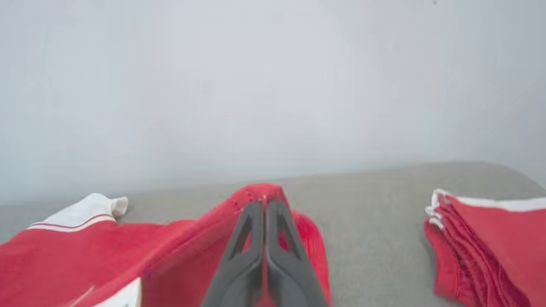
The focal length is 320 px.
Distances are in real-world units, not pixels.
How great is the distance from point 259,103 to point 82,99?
0.324 metres

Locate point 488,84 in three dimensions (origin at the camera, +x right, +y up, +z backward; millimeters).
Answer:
(370, 118, -557)

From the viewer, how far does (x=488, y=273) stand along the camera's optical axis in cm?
23.4

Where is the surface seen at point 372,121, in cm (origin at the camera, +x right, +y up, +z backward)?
(18.2, 5.8, -59.5)

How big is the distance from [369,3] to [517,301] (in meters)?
0.450

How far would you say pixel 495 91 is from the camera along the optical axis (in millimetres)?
560

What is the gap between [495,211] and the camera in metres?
0.310

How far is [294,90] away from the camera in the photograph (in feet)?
1.892

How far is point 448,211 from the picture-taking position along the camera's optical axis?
11.87 inches

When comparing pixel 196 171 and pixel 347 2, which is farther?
pixel 196 171

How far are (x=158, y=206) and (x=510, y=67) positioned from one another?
0.613 metres

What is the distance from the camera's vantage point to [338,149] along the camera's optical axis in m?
0.622

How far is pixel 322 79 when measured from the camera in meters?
0.567

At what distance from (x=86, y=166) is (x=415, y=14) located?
2.188 feet

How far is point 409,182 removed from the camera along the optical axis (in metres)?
0.439

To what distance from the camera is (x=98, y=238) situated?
1.284 ft

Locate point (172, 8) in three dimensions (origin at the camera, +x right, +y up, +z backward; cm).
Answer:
(-15.6, 22.3, -53.0)

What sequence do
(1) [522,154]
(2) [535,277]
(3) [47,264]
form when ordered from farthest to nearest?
(1) [522,154], (3) [47,264], (2) [535,277]

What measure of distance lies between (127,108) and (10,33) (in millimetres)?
217

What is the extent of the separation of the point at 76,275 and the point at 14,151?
1.499 feet

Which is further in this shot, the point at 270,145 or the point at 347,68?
the point at 270,145

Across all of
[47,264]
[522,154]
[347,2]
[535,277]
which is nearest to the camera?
[535,277]

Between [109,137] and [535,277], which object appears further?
[109,137]
